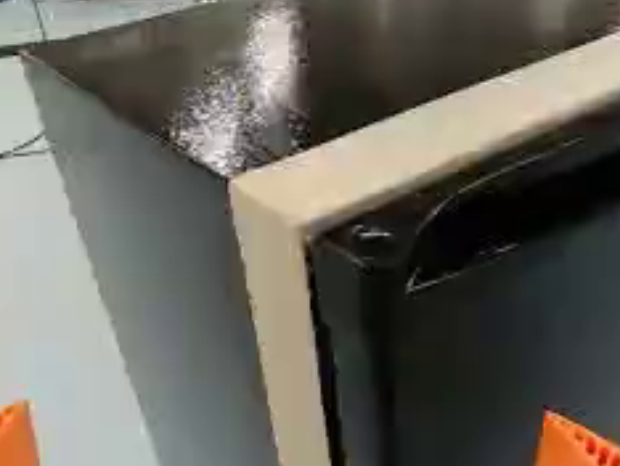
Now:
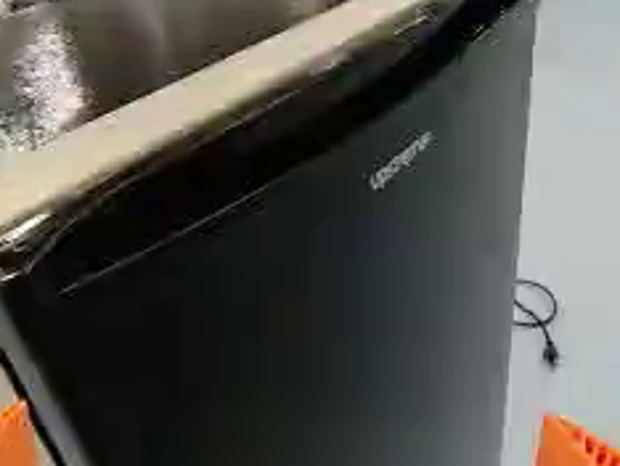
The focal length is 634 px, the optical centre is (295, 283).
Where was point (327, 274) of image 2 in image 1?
out of view
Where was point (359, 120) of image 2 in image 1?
out of view
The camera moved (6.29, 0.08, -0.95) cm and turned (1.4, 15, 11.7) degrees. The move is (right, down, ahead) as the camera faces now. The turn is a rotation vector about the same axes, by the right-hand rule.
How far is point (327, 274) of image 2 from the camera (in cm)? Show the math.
In image 1: out of view, so can't triangulate
Depth by eye ≈ 33.2 cm
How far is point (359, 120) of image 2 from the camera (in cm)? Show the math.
In image 1: out of view, so can't triangulate
Depth by eye ≈ 32.4 cm
